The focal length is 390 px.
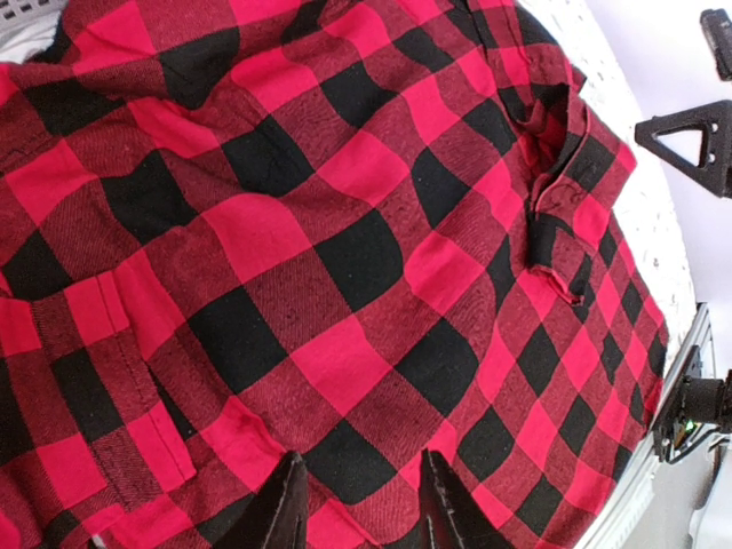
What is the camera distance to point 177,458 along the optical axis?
0.492 ft

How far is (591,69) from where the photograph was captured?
1.267ft

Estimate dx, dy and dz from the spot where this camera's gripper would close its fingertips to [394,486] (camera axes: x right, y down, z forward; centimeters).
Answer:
(1.6, 5.8, 8.2)

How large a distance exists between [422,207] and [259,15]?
140 mm

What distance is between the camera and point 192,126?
0.168 meters

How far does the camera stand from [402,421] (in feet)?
0.615

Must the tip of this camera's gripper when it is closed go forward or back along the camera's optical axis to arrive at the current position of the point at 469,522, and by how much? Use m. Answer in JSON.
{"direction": "back", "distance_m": 0.033}

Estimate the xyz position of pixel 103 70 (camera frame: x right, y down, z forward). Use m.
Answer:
(-0.110, -0.084, 0.125)

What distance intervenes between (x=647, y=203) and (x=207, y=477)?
0.534 meters

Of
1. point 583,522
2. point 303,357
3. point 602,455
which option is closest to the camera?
point 303,357

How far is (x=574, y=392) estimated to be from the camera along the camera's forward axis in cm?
27.9

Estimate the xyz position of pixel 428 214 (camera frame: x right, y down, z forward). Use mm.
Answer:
(40, -33, 232)

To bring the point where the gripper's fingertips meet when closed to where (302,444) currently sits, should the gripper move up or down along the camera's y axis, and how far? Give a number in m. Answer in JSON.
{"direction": "down", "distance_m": 0.028}

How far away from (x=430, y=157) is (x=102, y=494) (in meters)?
0.256

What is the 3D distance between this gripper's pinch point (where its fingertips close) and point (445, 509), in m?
0.033

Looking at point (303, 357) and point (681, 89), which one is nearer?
point (303, 357)

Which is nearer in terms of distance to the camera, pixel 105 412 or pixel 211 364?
pixel 105 412

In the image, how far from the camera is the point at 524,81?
11.15 inches

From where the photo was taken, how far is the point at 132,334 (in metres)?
0.151

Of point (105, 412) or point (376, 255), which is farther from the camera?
point (376, 255)

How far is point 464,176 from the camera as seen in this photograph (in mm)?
244

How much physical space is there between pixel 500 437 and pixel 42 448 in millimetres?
256

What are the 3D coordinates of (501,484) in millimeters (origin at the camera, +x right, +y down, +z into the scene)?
(95, 148, 228)

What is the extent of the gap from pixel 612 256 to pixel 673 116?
0.168 meters

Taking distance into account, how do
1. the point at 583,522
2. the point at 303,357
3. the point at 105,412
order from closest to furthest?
the point at 105,412 → the point at 303,357 → the point at 583,522

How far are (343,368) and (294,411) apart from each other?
35 millimetres

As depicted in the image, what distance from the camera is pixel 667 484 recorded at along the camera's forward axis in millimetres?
381
